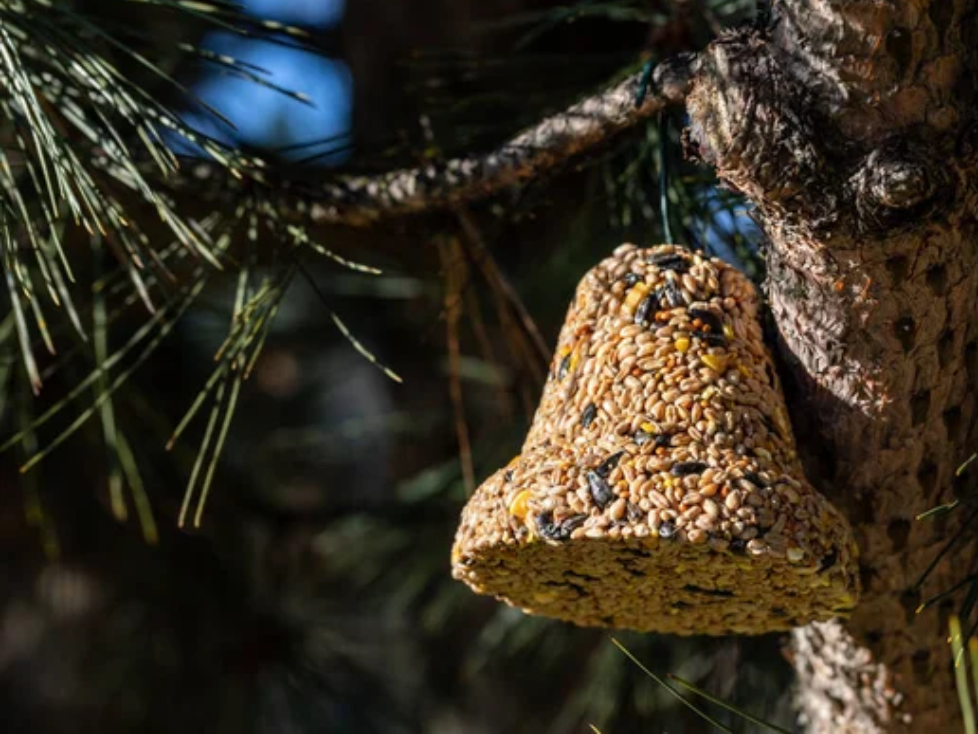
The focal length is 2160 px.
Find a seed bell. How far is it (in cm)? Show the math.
Pixel: (660, 469)
Opposite edges: (637, 249), (675, 632)
Size in the image = √((675 − 637)² + (632 − 249)²) = 385 px
Real size ≈ 10.7 cm
Distance = focal length × real size ÷ size in the image = 2160 × 10.7 ÷ 385 = 60.0 cm
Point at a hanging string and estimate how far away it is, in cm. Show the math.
Pixel: (664, 160)
Opposite edges: (647, 61), (671, 243)
Size in the image = √((671 − 647)² + (243 − 61)²) = 184 px
Real size ≈ 5.4 cm
Distance = focal length × real size ÷ size in the image = 2160 × 5.4 ÷ 184 = 63.4 cm
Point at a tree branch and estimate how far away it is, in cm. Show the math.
Pixel: (501, 160)
Opposite edges: (307, 220), (694, 73)
Size in the image = √((694 − 307)² + (220 − 73)²) = 414 px
Real size ≈ 13.1 cm
Distance = focal length × real size ÷ size in the image = 2160 × 13.1 ÷ 414 = 68.3 cm
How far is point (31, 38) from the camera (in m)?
0.679
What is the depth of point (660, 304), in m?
0.623
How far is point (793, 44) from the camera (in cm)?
58.0
